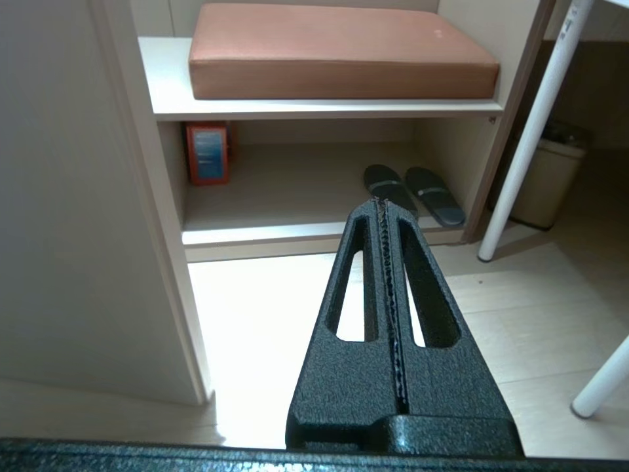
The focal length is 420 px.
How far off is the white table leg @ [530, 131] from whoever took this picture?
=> 93.7 centimeters
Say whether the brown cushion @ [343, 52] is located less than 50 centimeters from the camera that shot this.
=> No
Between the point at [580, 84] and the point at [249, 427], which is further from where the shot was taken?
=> The point at [580, 84]
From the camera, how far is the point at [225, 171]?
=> 127.3 centimeters
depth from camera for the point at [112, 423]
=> 82.6 centimeters
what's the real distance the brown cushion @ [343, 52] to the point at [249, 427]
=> 81.2 centimeters
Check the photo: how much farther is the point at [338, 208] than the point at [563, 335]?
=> 23.8 centimeters
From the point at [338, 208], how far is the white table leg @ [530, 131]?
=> 54.2 centimeters
